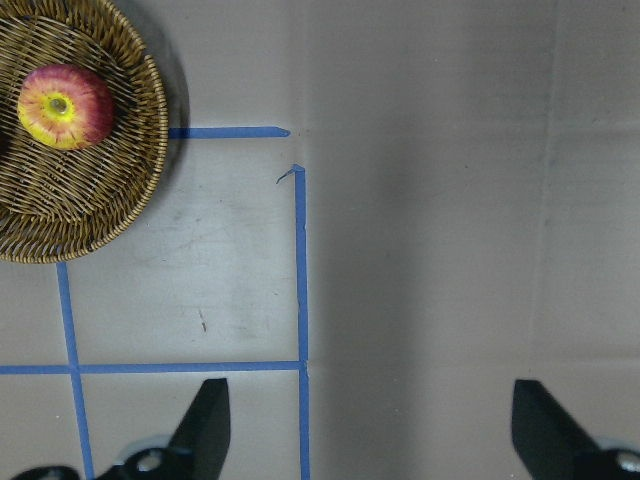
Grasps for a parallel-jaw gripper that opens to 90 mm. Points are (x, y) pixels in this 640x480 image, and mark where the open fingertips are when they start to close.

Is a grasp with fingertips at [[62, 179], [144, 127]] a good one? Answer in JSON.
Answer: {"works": false, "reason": "slips"}

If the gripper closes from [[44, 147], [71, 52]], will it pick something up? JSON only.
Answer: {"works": true}

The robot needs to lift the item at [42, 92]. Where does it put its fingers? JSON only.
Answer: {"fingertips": [[70, 160], [76, 54]]}

